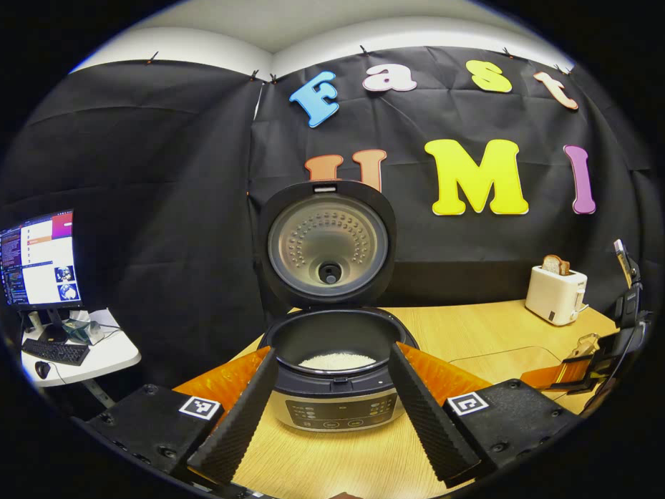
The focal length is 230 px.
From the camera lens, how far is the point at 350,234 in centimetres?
34.4

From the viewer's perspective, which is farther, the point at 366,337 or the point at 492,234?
the point at 492,234

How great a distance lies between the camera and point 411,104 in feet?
2.062

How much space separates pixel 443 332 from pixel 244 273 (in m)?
0.791

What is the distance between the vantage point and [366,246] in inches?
13.75

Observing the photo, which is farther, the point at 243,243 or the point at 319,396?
the point at 243,243

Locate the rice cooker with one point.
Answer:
[331,366]

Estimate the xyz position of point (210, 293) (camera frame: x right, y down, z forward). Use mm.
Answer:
(-486, 194, 793)

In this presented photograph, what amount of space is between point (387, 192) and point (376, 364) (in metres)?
0.628

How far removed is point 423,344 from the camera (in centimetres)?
46.1

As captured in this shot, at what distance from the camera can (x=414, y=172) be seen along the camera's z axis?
2.186 feet

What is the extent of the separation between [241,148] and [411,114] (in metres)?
0.731

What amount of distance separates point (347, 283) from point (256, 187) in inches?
28.52

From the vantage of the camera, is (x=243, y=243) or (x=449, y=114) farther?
(x=243, y=243)

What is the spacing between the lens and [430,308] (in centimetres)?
68.6

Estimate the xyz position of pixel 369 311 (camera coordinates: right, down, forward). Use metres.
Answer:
(0.060, 0.114, 0.356)

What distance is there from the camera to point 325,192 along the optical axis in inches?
11.85

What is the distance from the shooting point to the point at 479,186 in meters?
0.568
